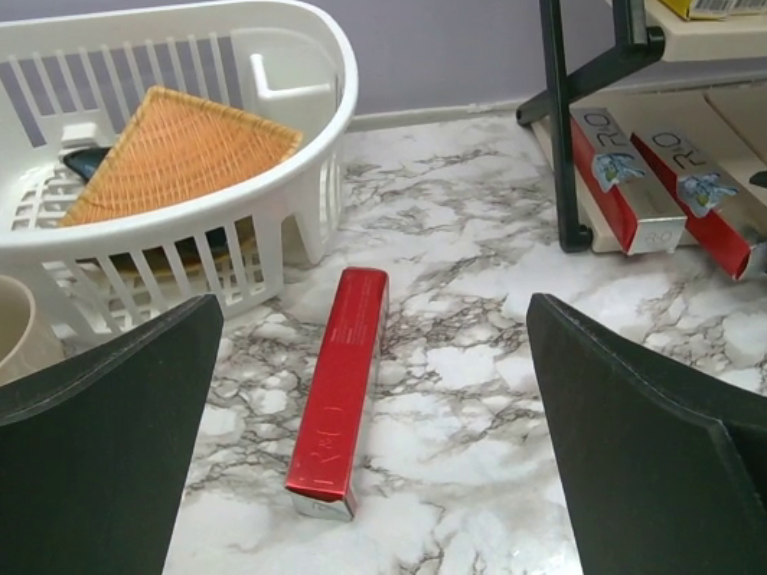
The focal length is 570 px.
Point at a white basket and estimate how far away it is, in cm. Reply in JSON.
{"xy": [22, 92], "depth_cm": 58.5}
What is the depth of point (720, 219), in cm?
49.6
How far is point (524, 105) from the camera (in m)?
0.684
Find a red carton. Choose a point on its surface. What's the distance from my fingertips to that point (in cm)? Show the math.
Where the fingertips would meet: pixel (368, 307), depth ≈ 14.9 cm
Red carton: pixel (326, 453), depth ≈ 37.3 cm
Forward = object depth - fingertip depth = 37.3 - 14.9 = 22.4 cm
Right of the fingertips ≈ -3.8 cm
Down from the fingertips ≈ 12.5 cm
Distance = sqrt(forward^2 + right^2 + down^2) = sqrt(22.4^2 + (-3.8)^2 + 12.5^2) = 25.9 cm
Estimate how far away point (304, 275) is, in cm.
54.0
